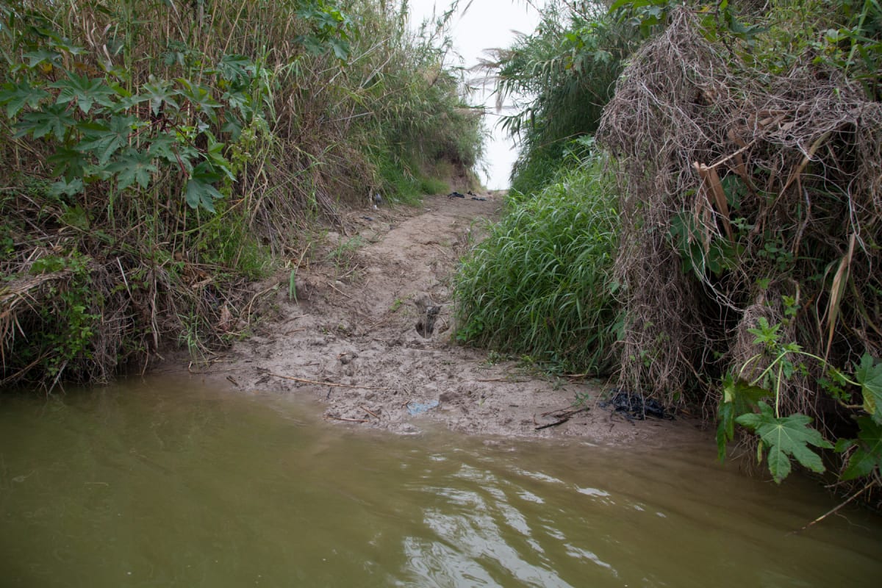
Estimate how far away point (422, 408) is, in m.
3.020
